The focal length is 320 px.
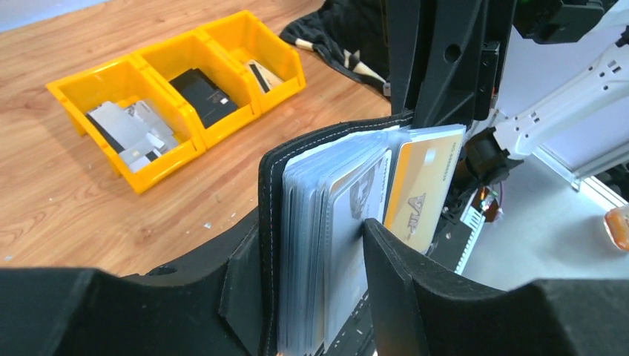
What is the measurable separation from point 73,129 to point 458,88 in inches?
21.40

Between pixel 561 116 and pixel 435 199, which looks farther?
pixel 561 116

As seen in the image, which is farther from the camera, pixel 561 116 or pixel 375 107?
pixel 375 107

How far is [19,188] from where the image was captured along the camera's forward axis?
42.5 cm

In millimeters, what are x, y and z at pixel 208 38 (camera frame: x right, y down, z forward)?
(-193, -245, 547)

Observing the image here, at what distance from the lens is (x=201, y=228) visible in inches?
18.55

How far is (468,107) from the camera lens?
205 millimetres

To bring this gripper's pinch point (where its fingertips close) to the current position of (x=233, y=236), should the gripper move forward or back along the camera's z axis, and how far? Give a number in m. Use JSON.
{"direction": "back", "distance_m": 0.038}

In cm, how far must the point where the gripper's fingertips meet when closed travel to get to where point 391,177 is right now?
4.5

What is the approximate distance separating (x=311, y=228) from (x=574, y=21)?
27.2 centimetres

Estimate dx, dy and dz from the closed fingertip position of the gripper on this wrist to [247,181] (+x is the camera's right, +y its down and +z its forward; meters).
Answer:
(-0.119, -0.018, 0.380)

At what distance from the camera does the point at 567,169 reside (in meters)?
0.802

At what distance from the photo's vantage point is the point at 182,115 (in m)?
0.464

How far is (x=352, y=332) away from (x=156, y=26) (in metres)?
0.666

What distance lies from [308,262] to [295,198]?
25 millimetres

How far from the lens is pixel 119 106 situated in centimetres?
51.1

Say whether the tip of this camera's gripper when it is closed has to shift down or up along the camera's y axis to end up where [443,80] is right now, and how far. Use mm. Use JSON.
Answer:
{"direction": "up", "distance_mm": 73}

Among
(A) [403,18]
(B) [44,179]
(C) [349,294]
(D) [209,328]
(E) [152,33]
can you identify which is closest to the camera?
(D) [209,328]

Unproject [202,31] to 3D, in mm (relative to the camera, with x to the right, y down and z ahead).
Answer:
(-203, -259, 550)

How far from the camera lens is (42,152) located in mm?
455

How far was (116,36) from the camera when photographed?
0.587 meters

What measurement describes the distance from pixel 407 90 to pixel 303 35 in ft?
2.021

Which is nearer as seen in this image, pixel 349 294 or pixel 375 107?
pixel 349 294

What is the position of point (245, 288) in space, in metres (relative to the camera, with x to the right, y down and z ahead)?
(-0.022, 0.031, 0.094)

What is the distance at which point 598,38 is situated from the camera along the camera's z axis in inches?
24.97

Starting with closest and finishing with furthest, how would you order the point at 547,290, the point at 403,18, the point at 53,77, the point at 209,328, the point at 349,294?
the point at 547,290, the point at 209,328, the point at 349,294, the point at 403,18, the point at 53,77

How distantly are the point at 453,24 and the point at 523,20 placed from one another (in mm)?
133
